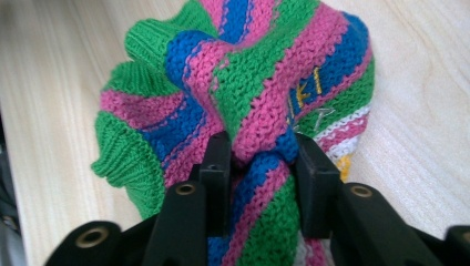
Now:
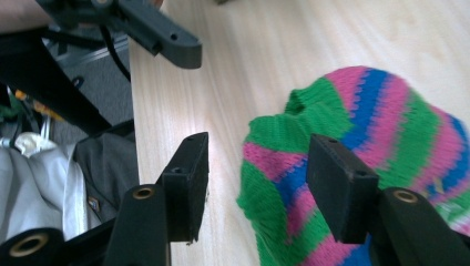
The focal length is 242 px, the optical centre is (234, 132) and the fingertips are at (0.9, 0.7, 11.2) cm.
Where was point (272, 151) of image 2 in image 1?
[142, 97]
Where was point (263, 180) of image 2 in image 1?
[124, 130]
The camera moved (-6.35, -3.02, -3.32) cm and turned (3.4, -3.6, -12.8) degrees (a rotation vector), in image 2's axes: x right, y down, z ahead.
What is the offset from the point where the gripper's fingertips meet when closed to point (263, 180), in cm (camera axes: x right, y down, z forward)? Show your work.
Match in image 1: (124, 130)
Lens distortion: small
Without the rotation = (124, 130) rotated by (-3.4, 3.6, 12.8) degrees = (143, 122)
Parallax in x = 143 - 263 = -120 px
Pixels from centre = 143 - 234 = -91 px
Depth = (focal length * move right - pixels from centre * move ahead) / parallax = (242 * (-6.35) - (-91) * (-3.32)) / (-120) = (-1536.7 - 302.12) / (-120) = -1838.82 / (-120) = 15.3 cm
Right of the camera = (x - centre x) * depth / focal length = (263 - 234) * 15.3 / 242 = 1.8 cm
Down from the camera = (y - centre y) * depth / focal length = (180 - 132) * 15.3 / 242 = 3.0 cm
From the fingertips = (right, down, depth) - fingertips = (1.8, 3.0, 15.3) - (0.9, 0.7, 11.2) = (0.9, 2.3, 4.1) cm
Between the fingers? no
